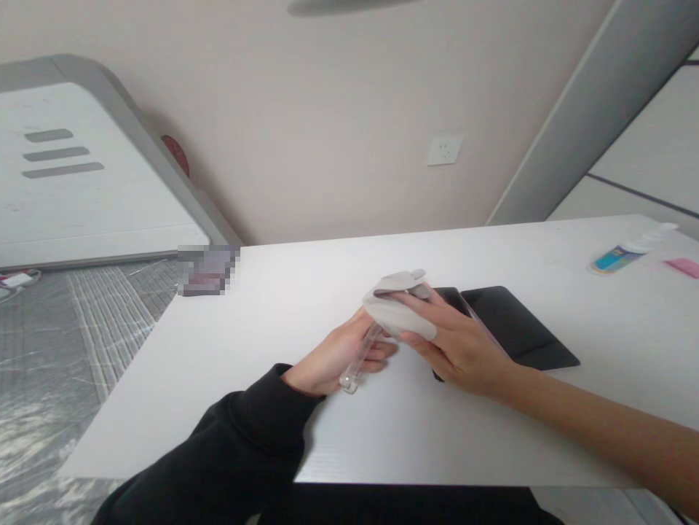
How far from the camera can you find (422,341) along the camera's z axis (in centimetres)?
20.7

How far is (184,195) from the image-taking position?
606mm

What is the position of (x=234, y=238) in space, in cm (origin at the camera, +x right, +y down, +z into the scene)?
(-41.9, -11.4, 81.3)

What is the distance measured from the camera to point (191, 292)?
15.51 inches

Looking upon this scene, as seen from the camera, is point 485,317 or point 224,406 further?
point 485,317

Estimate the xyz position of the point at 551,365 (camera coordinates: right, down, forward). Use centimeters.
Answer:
(22.4, 15.2, 27.4)

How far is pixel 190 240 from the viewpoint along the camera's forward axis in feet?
2.393

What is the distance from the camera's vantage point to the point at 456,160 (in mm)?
764

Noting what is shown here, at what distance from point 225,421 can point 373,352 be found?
0.159 metres

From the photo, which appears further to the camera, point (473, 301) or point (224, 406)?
point (473, 301)

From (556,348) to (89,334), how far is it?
96.4 cm

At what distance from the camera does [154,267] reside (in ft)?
2.385

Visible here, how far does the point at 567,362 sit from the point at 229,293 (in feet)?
1.578

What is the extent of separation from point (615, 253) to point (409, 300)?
334 millimetres

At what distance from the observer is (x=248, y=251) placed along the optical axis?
1.604 feet

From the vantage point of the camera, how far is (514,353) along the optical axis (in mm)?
286

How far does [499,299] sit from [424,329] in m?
0.202

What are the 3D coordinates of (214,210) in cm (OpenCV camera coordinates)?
(-42.8, -21.9, 70.6)

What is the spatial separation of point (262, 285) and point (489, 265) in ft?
1.319

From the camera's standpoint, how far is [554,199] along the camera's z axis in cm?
71.8
